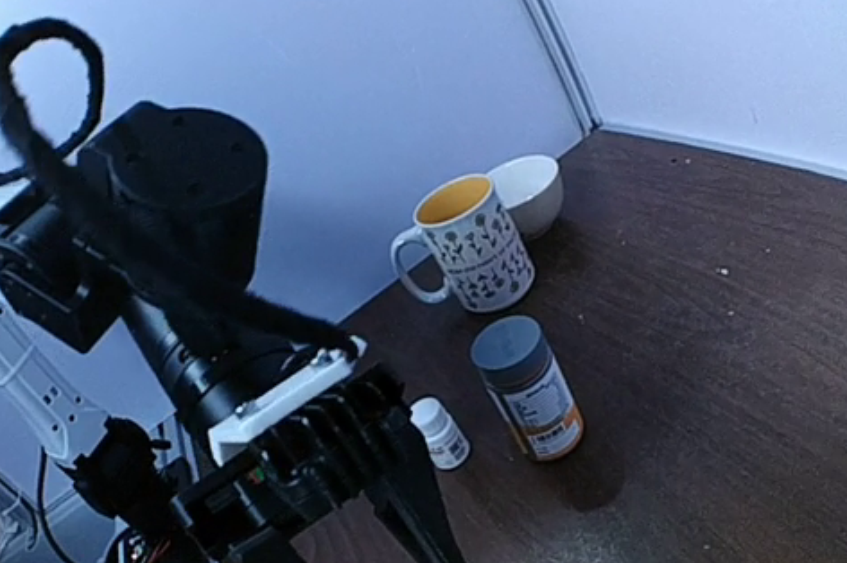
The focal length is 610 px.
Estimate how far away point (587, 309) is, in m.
0.54
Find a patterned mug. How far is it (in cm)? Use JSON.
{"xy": [463, 225], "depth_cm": 55.5}
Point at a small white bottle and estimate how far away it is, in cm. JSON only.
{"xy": [447, 447], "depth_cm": 47.2}
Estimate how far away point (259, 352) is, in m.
0.24
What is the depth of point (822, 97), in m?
0.46
